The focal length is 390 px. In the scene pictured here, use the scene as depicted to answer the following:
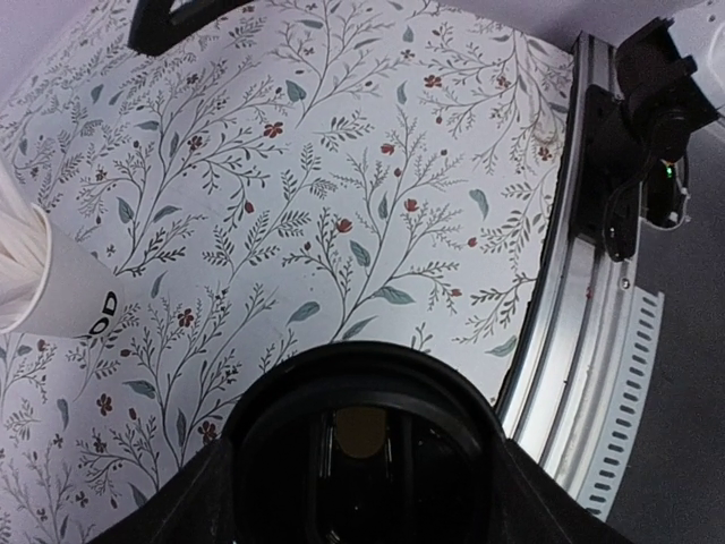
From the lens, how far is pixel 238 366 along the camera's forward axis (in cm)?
26.6

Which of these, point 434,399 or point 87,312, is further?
point 87,312

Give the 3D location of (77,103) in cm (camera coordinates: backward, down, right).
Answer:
(-34.9, -19.5, -33.7)

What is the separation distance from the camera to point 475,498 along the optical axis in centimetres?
8.4

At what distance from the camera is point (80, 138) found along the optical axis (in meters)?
0.332

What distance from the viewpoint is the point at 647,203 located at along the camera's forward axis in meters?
0.308

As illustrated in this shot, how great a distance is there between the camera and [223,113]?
33.5cm

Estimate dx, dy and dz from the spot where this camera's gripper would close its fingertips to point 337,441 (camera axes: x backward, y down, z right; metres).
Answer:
(-0.002, -0.005, -0.006)

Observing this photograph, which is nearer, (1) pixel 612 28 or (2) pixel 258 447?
(2) pixel 258 447

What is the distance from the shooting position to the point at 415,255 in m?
0.292

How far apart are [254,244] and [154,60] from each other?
28.1 cm

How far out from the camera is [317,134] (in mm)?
326

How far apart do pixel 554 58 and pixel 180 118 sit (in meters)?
0.417

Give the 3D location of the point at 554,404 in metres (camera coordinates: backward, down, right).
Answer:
(-0.257, 0.105, 0.149)

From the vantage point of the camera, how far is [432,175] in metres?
0.314

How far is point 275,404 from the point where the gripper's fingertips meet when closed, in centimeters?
2.7

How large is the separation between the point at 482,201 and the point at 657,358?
215 millimetres

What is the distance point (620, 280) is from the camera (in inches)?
11.21

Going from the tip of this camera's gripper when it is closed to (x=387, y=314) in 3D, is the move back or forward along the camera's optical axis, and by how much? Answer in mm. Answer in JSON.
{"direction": "forward", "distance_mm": 185}

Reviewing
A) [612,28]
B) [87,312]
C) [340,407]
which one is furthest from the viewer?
[612,28]

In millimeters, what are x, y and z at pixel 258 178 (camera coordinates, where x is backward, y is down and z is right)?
(-312, -74, -84)

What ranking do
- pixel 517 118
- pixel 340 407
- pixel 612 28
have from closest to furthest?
pixel 340 407 → pixel 517 118 → pixel 612 28

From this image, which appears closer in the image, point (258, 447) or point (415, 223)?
point (258, 447)

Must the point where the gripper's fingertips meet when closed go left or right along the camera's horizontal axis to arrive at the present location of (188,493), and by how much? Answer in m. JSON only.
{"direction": "left", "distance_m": 0.035}

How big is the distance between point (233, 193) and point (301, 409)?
0.835 feet

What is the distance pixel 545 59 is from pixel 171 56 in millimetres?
431

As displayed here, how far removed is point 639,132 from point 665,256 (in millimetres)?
138
